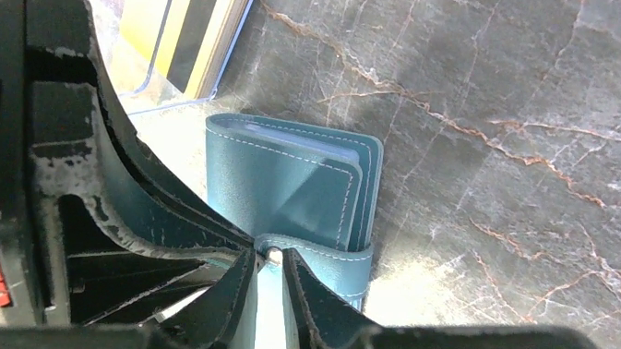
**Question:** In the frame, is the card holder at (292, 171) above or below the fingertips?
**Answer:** Above

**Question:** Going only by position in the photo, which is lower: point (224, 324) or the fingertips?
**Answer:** Point (224, 324)

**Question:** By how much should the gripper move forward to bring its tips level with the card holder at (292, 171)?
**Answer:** Approx. 0.022m

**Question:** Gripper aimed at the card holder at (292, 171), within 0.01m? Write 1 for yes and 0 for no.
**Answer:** 0

